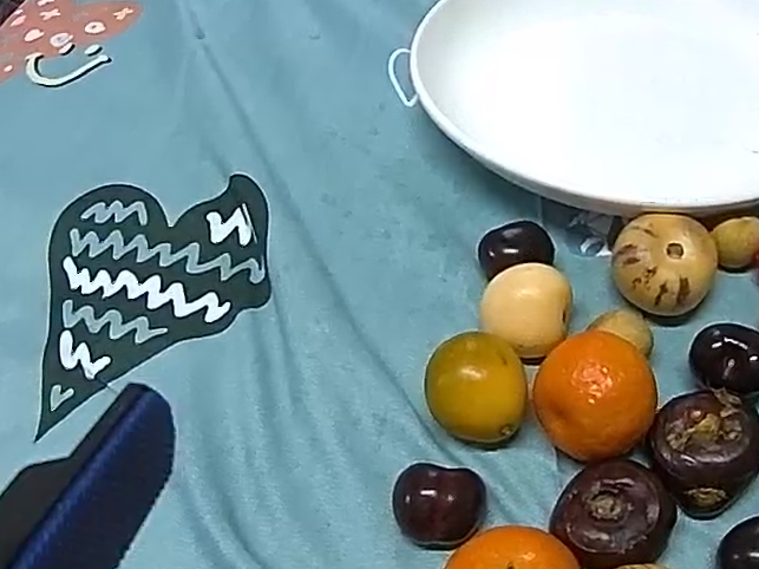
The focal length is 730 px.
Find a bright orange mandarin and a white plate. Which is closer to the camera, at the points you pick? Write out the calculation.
Bright orange mandarin: at (594, 387), depth ~ 23.8 cm
White plate: at (620, 83), depth ~ 42.1 cm
Compare the depths: 23.8 < 42.1
Answer: bright orange mandarin
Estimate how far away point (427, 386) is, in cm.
25.6
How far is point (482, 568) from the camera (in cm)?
19.9
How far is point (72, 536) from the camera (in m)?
0.072
